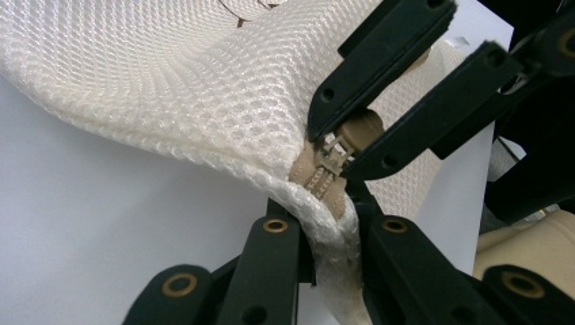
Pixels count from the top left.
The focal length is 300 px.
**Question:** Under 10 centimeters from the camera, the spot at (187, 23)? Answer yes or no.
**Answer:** no

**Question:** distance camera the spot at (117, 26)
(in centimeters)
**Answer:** around 12.1 centimeters

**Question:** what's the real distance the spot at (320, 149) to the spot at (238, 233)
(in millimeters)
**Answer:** around 64 millimeters

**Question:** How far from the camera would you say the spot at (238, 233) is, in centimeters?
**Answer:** around 11.7 centimeters

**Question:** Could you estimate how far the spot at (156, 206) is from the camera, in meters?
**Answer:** around 0.111 meters

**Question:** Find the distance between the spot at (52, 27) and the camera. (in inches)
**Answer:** around 4.0 inches

